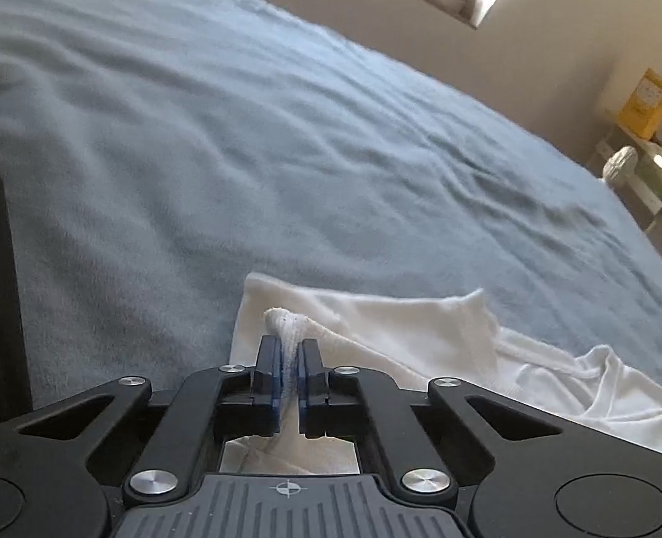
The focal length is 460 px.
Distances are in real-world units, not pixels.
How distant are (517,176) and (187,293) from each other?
1.899 ft

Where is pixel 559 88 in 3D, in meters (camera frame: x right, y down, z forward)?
(0.952, -0.717, 1.620)

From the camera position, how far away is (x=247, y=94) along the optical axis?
1.371ft

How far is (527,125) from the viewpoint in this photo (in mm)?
1717

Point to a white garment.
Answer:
(411, 334)

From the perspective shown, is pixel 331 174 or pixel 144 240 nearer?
pixel 144 240

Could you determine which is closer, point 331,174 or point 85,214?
point 85,214

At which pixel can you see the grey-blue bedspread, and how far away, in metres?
[258, 131], 0.373 metres

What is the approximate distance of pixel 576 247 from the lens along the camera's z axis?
0.562m

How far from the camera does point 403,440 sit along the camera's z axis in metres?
0.073

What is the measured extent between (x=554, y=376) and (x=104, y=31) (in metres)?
0.527

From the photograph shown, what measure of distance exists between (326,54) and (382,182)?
14.35 inches

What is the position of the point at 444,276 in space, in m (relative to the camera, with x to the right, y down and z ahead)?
(0.087, 0.007, 0.344)

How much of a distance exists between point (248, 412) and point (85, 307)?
0.433 feet

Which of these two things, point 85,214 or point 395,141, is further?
point 395,141

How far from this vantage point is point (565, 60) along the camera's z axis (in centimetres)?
153.9

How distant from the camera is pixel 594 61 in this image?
154.1 centimetres

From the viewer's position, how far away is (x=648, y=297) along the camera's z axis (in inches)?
23.66

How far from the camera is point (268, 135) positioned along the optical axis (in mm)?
377
